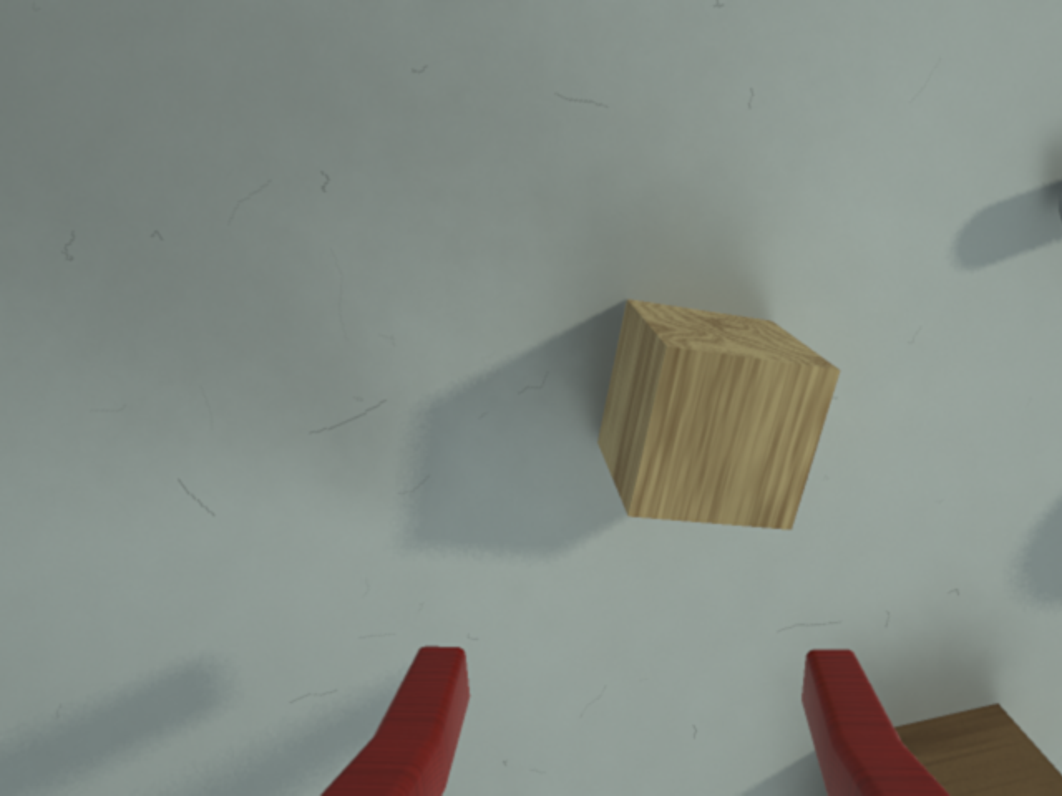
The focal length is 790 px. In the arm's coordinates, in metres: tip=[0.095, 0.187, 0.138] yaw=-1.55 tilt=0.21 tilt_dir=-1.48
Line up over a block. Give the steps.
Block: at (712, 417)
Spot straight below the gripper: (591, 538)
Offset right in the image ≈ 0.016 m
Offset up in the image ≈ 0.038 m
Image right, in the arm's axes = (cos(yaw), sin(yaw)) = (cos(-1.55), sin(-1.55)) = (0.021, -1.000)
Image up, in the arm's axes = (-sin(yaw), cos(yaw)) = (1.000, 0.021)
Move = offset right · image right + offset up · image up = 0.016 · (0.021, -1.000) + 0.038 · (1.000, 0.021) = (0.038, -0.015) m
Target = tip + move = (0.095, 0.187) + (0.038, -0.015) = (0.133, 0.172) m
Length of the move = √(0.038² + (-0.015)²) = 0.041 m
Lined up before the move (within 0.02 m)? 0.041 ≥ 0.02, so no
